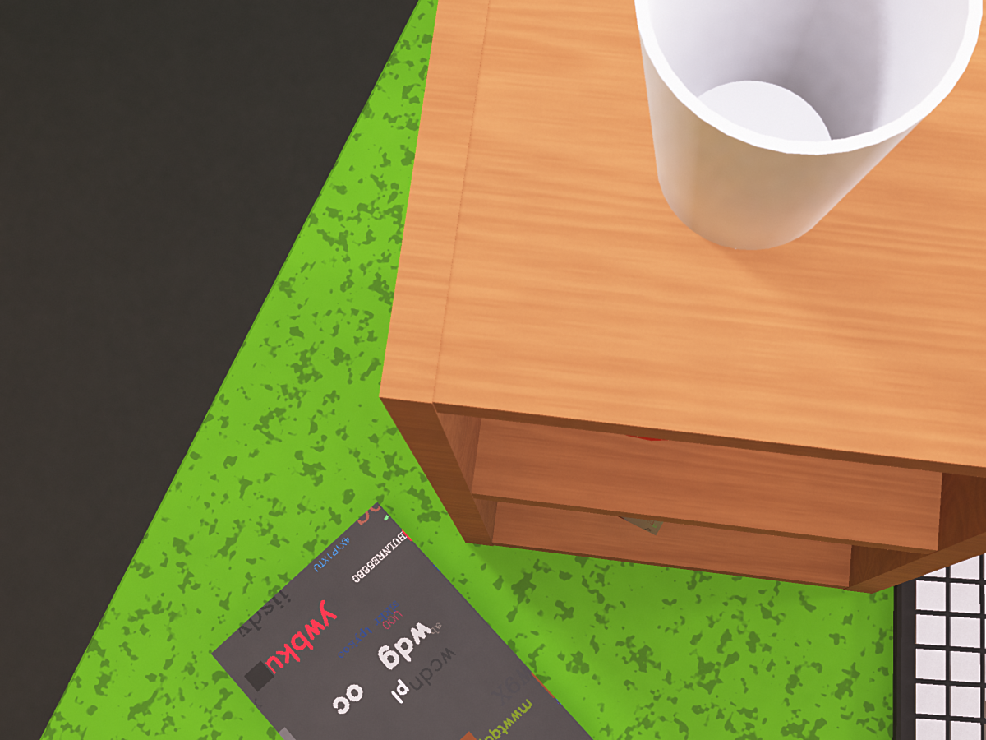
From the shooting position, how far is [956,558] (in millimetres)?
634

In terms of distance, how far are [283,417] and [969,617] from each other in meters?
0.41

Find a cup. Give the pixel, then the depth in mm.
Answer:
(788, 97), 456 mm

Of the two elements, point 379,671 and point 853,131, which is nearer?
point 853,131

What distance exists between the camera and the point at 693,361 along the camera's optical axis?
1.451ft

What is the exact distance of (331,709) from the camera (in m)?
0.81

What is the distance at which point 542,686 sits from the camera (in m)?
0.81

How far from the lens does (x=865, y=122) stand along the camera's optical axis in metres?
0.42

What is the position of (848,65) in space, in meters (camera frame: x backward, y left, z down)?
(-0.423, -0.105, -0.090)

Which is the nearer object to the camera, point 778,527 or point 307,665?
point 778,527

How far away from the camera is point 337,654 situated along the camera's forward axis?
0.82 metres

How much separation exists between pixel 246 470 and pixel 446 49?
445 mm

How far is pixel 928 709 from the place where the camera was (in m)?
0.79

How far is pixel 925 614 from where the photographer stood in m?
0.81

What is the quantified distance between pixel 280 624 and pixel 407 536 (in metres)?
0.09

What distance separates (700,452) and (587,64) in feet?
0.74

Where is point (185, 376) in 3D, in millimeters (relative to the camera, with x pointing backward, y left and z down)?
(-1534, 329, 7)

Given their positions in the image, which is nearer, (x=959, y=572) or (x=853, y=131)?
(x=853, y=131)
